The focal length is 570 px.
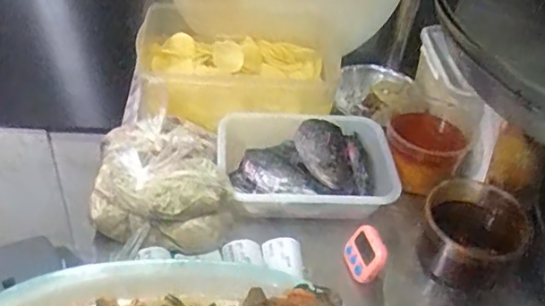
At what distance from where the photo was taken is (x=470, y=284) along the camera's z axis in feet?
2.395

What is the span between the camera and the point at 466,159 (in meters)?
0.847

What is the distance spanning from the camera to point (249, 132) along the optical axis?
88.6 centimetres

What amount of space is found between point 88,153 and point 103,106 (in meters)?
0.358

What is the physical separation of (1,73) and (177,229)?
2.616 feet

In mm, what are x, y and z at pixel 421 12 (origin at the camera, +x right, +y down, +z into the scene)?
(276, -260, 1078)

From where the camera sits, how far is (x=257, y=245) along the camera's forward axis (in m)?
0.754

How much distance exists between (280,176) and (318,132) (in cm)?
9.3

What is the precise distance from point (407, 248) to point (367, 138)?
186 mm

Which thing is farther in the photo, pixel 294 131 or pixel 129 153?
pixel 294 131

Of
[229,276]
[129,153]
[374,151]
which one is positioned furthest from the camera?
[374,151]

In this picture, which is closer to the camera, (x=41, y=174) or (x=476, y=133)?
(x=476, y=133)

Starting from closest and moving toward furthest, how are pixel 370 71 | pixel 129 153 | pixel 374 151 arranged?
pixel 129 153
pixel 374 151
pixel 370 71

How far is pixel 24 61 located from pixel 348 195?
0.897 metres

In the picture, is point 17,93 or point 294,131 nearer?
point 294,131

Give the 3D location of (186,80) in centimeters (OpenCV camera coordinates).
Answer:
(-13.3, -11.1, 88.5)

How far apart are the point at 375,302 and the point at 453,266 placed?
120mm

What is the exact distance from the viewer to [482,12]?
0.805 m

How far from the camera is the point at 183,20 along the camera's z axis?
100.7 cm

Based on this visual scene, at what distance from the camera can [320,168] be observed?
31.72 inches

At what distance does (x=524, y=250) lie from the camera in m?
0.707

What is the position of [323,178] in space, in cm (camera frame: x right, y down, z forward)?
(7.1, 3.6, 79.4)

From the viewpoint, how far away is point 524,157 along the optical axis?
2.496 ft
